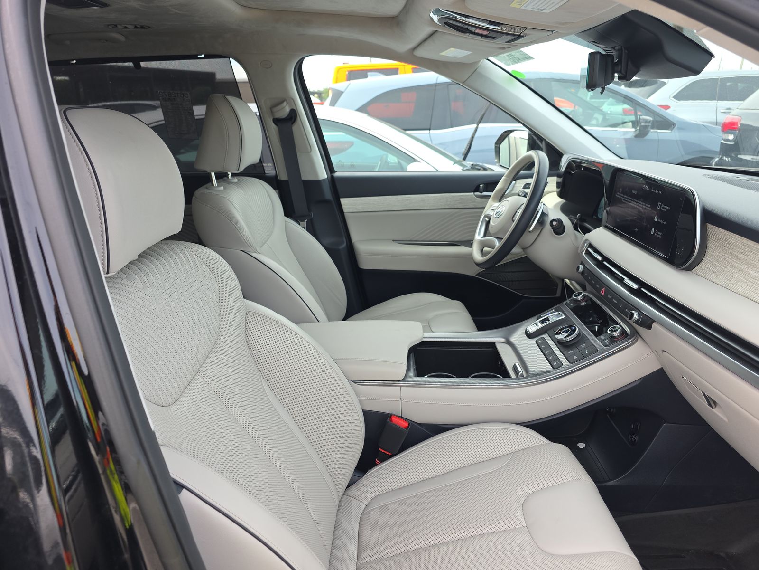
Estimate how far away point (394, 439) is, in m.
1.046
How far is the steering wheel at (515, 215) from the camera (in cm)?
146.5
